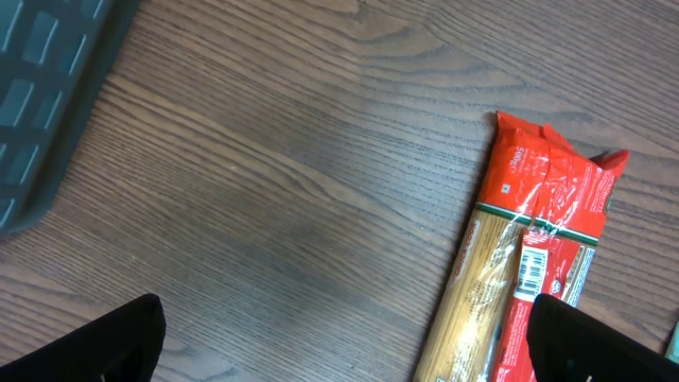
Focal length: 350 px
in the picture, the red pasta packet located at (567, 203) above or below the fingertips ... above
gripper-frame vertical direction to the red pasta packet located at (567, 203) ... down
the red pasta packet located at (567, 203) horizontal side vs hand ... right
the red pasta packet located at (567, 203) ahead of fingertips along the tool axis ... 119 mm
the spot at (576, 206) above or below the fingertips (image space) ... above
